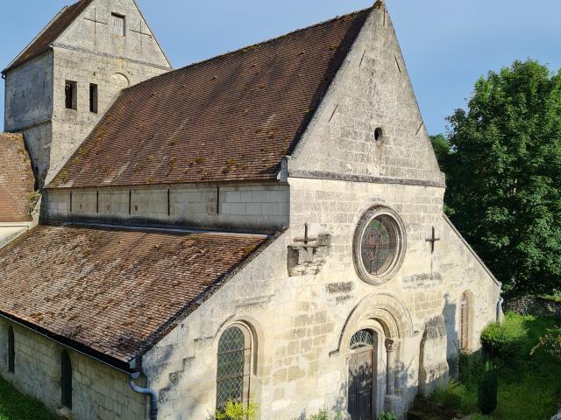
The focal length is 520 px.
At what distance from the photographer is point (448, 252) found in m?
17.0

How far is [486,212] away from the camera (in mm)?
23531

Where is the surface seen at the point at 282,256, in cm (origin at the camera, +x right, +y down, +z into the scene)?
(5, 107, 1190)

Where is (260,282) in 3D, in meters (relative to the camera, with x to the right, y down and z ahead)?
(-0.43, 1.58, 11.41)

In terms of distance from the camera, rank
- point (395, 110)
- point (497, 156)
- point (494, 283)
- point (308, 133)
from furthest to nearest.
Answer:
1. point (497, 156)
2. point (494, 283)
3. point (395, 110)
4. point (308, 133)

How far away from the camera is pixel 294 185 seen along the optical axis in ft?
40.3

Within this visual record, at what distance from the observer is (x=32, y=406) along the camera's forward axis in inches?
530

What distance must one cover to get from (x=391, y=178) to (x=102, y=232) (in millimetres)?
9469

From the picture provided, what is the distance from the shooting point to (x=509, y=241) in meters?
23.4

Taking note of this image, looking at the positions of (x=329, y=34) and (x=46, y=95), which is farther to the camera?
(x=46, y=95)

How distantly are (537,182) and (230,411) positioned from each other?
1819cm

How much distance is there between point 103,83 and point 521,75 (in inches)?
751

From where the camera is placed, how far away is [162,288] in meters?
11.9

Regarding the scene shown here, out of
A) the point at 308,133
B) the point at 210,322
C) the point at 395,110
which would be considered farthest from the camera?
the point at 395,110

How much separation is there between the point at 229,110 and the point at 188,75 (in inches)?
187

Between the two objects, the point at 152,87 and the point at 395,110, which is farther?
the point at 152,87

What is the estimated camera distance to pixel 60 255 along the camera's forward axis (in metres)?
16.9

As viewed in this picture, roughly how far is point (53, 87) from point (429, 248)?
1613cm

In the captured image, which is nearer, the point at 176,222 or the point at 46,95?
the point at 176,222

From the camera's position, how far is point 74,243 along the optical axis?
1730cm

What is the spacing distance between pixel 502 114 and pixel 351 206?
14320mm

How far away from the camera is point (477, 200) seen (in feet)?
82.3

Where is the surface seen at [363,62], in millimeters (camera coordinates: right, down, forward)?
(2200, -3923, 13875)
